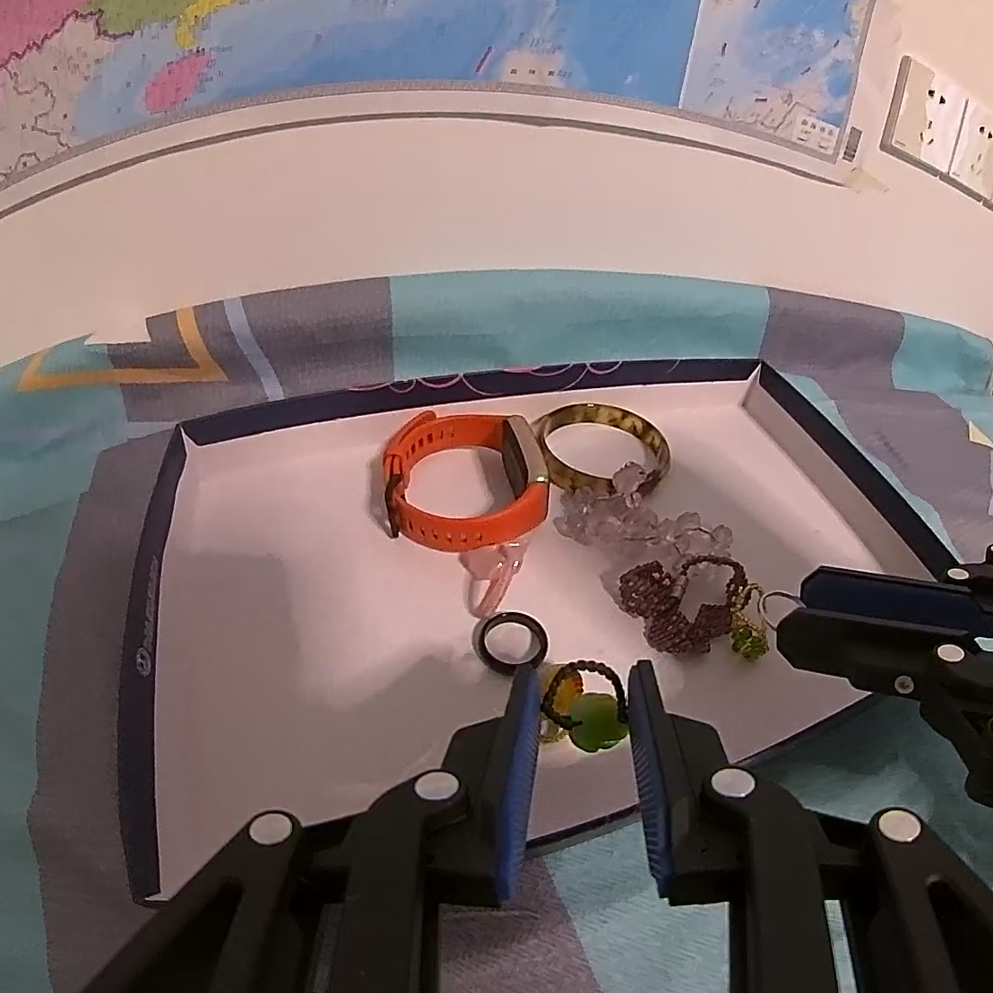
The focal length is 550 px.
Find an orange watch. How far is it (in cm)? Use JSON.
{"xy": [424, 436], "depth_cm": 22.1}
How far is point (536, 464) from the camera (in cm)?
20.2
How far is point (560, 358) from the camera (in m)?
0.321
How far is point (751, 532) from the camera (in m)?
0.233
